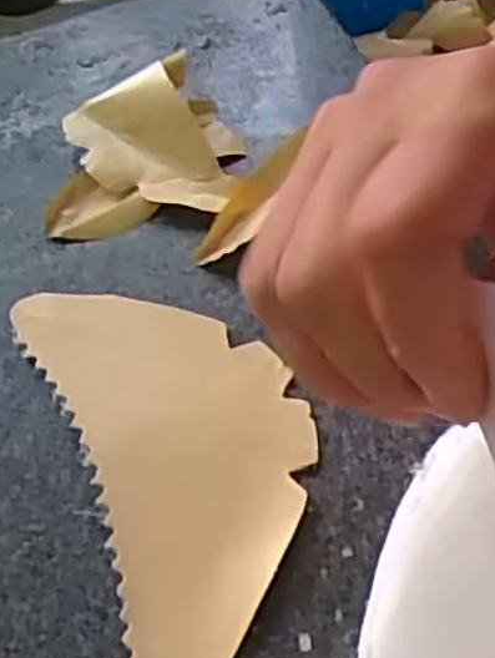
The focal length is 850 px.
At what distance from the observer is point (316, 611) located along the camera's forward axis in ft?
0.838

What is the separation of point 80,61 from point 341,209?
0.887 ft

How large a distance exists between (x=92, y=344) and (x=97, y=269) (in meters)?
0.038

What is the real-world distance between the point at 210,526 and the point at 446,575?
74mm

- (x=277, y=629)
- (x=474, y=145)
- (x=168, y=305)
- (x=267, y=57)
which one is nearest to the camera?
(x=474, y=145)

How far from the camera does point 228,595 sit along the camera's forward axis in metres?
0.256

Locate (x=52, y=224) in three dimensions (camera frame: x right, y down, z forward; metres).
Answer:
(-0.078, -0.042, 0.340)

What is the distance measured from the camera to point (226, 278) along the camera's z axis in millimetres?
323

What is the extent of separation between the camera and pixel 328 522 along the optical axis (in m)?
0.269

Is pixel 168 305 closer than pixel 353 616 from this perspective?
No

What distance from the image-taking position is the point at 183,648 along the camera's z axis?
0.249 meters

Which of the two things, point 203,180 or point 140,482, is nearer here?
point 140,482

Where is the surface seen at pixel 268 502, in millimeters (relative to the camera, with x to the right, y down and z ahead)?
(7, 54, 271)

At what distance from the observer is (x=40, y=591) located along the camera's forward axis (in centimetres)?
26.4

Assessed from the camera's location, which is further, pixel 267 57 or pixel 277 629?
pixel 267 57

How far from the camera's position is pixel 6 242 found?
340 millimetres

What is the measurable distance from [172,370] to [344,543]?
3.24 inches

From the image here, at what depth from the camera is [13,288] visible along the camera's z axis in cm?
32.7

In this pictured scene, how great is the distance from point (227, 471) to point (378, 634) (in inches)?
2.74

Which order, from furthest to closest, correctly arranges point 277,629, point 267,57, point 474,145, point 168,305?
point 267,57, point 168,305, point 277,629, point 474,145

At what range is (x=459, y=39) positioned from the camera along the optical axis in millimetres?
620

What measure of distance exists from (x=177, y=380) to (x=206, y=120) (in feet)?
0.442

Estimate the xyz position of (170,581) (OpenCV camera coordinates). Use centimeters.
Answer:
(-2.3, 7.4, 25.9)
